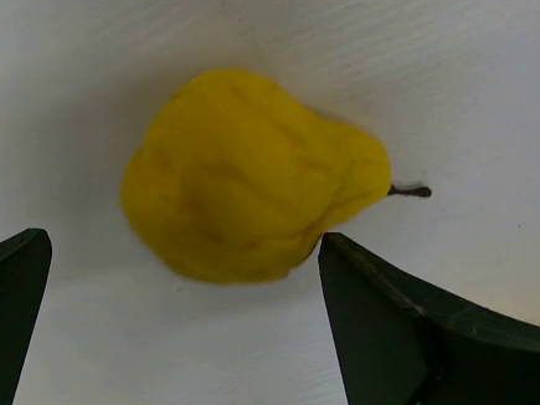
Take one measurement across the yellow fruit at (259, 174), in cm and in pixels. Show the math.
Real span ≈ 6.1 cm
Edges: (202, 280), (299, 103)
Span in the image = √((299 - 202)² + (280 - 103)²) = 202 px
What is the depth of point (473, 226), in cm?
19.4
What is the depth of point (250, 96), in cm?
14.0
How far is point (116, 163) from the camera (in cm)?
17.7
